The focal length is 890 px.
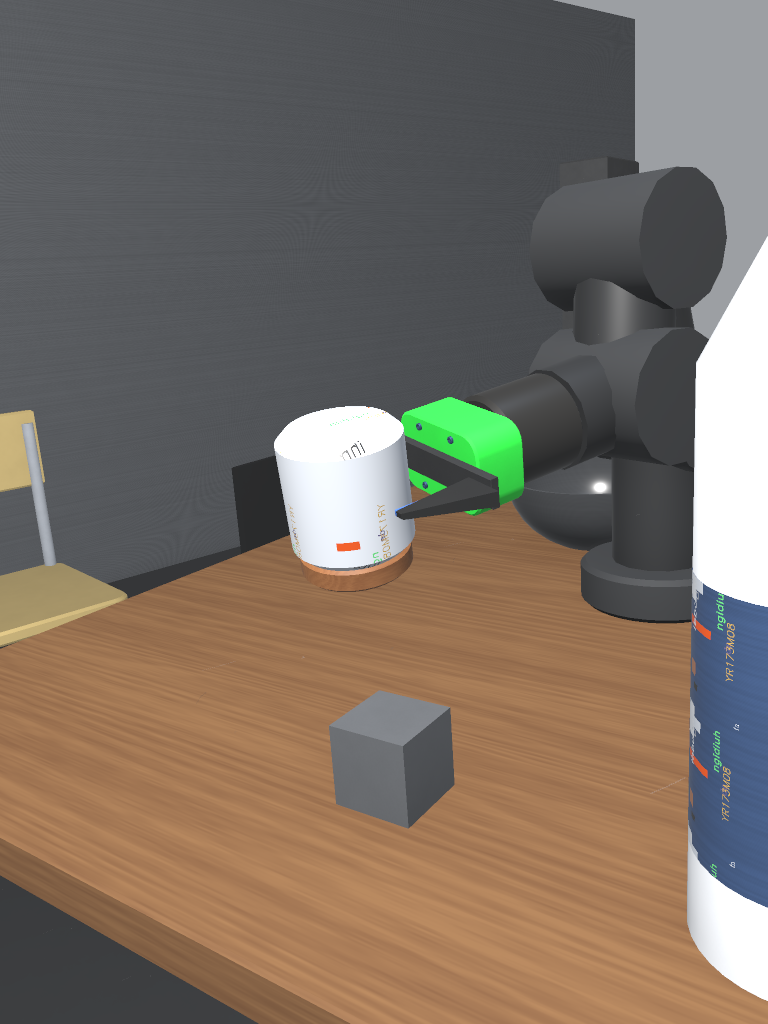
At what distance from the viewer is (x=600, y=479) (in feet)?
3.210

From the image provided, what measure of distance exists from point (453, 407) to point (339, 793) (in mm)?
256

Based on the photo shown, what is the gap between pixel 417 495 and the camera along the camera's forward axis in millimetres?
1158

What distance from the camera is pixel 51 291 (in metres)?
3.287

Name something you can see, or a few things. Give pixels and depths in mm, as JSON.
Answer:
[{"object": "jar", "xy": [347, 496], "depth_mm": 507}]

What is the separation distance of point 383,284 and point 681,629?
3.841 metres

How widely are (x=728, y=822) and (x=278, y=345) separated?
12.433 feet

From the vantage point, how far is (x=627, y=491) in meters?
0.701

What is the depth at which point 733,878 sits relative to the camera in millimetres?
333

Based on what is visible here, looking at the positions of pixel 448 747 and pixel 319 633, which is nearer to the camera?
pixel 448 747

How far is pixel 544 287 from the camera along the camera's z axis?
676mm

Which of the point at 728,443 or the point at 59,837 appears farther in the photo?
the point at 59,837

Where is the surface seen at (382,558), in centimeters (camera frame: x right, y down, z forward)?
(-0.1, 2.8, 53.0)

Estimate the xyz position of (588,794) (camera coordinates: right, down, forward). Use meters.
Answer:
(0.108, 0.149, 0.472)

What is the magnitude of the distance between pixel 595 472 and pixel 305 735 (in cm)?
54.0

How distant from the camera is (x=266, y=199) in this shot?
150.73 inches

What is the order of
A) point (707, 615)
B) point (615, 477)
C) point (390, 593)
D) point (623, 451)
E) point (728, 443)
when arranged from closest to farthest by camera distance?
point (728, 443) → point (707, 615) → point (623, 451) → point (615, 477) → point (390, 593)

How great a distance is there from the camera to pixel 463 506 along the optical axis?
1.715ft
